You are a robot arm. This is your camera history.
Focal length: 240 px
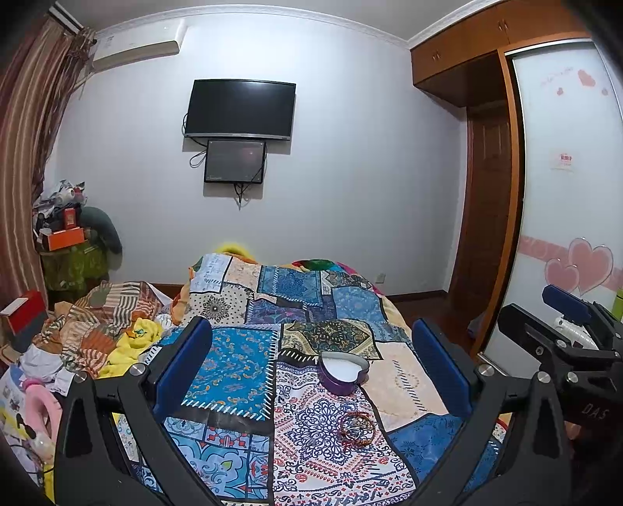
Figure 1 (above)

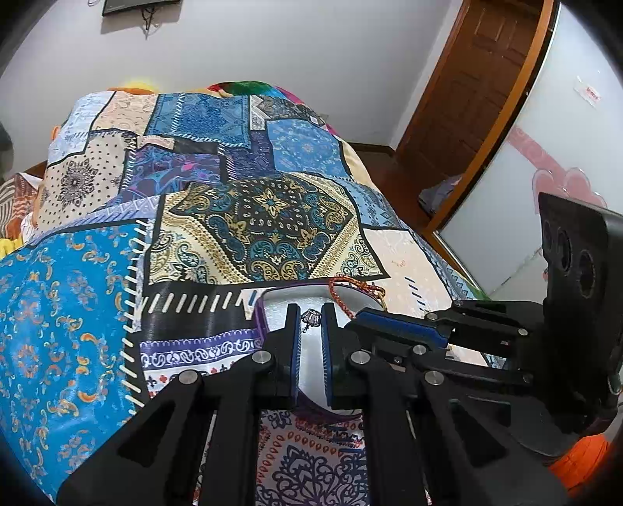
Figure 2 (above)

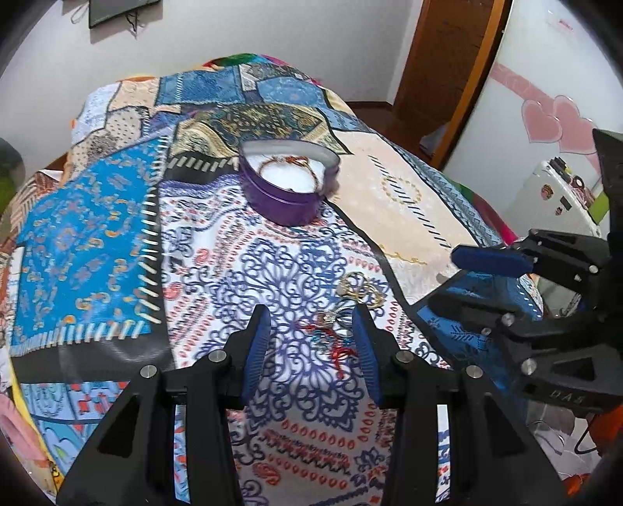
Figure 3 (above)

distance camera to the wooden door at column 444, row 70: 1.21 meters
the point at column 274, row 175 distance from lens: 0.20 meters
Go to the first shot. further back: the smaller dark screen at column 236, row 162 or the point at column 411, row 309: The point at column 411, row 309
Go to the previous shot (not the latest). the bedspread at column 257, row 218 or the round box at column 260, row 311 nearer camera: The round box
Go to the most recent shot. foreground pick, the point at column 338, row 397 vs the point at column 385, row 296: The point at column 338, row 397
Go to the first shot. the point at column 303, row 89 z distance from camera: 1.45 meters
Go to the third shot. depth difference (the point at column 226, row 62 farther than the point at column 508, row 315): 0.47 meters
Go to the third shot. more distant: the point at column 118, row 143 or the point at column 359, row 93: The point at column 359, row 93
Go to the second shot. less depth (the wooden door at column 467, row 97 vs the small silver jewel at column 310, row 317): The small silver jewel
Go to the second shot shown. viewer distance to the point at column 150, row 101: 0.41 meters
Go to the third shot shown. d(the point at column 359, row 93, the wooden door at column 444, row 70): 0.79 meters
